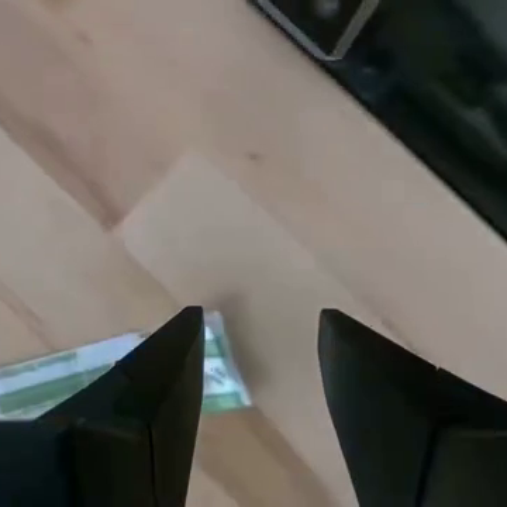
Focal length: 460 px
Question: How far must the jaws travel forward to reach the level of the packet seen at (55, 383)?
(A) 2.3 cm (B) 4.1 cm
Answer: (B) 4.1 cm

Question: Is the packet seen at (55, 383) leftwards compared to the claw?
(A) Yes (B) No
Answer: (A) Yes

